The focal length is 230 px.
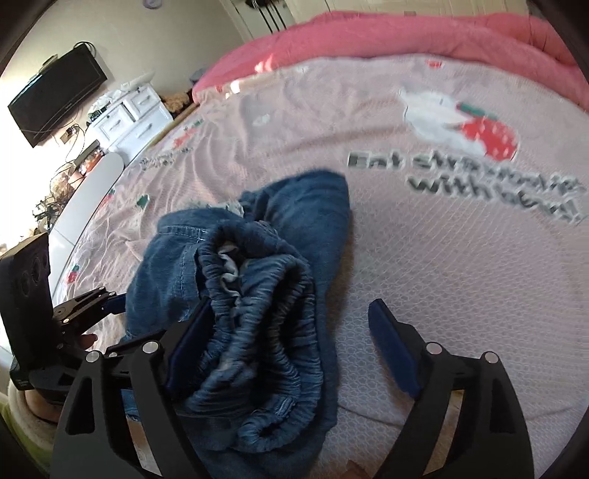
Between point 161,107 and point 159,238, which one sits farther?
point 161,107

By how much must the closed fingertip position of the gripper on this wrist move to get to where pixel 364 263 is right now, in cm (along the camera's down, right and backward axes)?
(-2.3, 4.6, -1.2)

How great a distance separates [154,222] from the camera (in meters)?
0.287

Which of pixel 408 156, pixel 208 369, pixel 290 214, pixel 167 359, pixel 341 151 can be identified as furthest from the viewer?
pixel 341 151

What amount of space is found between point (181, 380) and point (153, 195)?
345mm

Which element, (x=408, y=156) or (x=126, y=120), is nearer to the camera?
(x=408, y=156)

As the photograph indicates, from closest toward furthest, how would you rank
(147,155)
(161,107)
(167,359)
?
(167,359), (147,155), (161,107)

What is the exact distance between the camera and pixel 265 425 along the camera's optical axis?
0.082 metres

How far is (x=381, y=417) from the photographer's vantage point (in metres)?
0.083

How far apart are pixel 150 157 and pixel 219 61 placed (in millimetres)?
550

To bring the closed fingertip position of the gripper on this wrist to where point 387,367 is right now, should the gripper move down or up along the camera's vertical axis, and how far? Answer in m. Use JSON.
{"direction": "down", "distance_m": 0.030}

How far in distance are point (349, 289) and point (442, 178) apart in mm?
119

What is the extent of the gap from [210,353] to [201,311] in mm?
21

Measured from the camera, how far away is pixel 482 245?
0.357 ft

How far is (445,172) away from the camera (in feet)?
0.491

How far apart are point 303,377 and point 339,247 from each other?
0.245 ft

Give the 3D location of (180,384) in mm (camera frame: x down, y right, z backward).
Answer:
(52, -41, -63)

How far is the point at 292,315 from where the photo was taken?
0.108 meters

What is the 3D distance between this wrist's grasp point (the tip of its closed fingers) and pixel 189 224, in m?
0.092

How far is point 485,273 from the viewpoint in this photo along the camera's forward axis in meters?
0.100

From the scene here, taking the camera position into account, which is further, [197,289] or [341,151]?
[341,151]

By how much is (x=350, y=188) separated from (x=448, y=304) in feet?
0.394

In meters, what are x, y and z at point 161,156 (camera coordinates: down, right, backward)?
(-0.213, -0.326, -0.461)

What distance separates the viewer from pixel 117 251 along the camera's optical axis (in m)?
0.292

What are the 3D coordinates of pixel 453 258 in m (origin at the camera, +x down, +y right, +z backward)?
(0.010, 0.101, -0.115)

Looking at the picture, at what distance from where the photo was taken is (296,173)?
0.716 ft

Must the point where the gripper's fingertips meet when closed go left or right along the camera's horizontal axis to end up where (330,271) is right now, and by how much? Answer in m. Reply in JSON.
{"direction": "right", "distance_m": 0.019}
